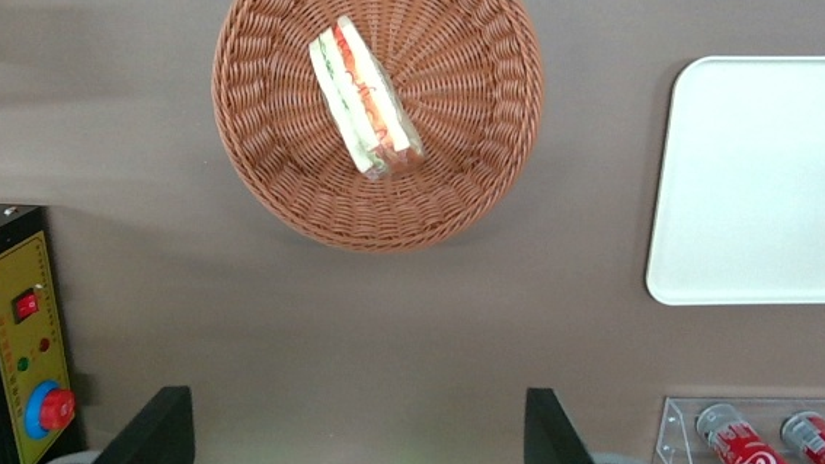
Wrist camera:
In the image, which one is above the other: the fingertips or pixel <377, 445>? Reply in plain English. The fingertips appear above pixel <377, 445> in the image.
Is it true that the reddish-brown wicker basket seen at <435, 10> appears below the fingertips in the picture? No.
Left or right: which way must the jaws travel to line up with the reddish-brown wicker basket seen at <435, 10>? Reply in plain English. To grasp the reddish-brown wicker basket seen at <435, 10>, the jaws have to slide right.
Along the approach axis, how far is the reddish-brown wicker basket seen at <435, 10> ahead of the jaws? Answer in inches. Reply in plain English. To be level with the reddish-brown wicker basket seen at <435, 10>, the gripper must still advance 15.4in.
